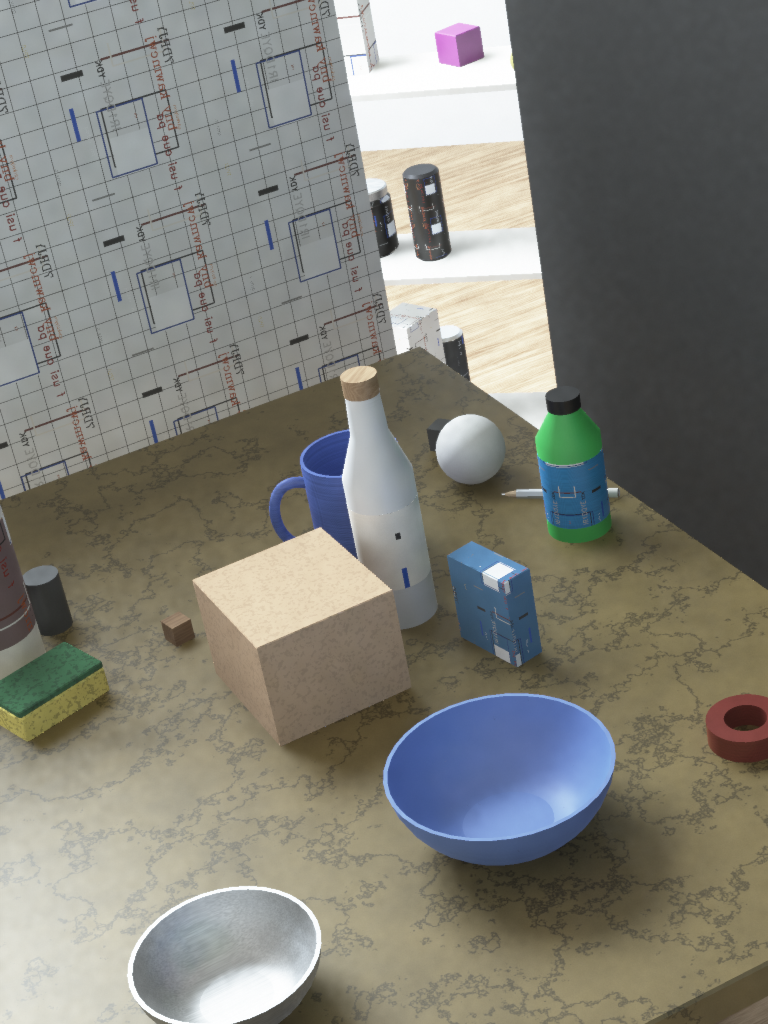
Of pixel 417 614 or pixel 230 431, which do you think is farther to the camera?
pixel 230 431

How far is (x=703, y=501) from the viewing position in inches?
78.68

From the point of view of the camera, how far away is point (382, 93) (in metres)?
2.587

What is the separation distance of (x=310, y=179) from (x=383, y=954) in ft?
3.408

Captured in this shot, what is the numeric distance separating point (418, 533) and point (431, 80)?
3.861ft

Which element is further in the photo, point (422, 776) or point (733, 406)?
point (733, 406)

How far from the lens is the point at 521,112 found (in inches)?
81.04

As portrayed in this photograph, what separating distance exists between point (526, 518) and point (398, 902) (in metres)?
0.514

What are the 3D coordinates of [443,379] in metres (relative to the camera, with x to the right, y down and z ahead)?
(0.064, -0.142, 2.028)

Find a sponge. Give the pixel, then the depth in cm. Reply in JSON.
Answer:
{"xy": [50, 690], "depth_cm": 157.7}

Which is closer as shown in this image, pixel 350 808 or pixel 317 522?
pixel 350 808

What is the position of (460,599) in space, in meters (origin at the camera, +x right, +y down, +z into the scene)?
(0.064, 0.073, 1.572)

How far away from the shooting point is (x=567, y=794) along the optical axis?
1386mm

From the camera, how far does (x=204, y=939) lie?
1.302 metres

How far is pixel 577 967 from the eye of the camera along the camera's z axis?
124.5cm

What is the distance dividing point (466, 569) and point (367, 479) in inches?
4.33

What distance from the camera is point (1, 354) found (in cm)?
200.1

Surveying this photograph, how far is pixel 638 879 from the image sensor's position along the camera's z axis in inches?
51.50
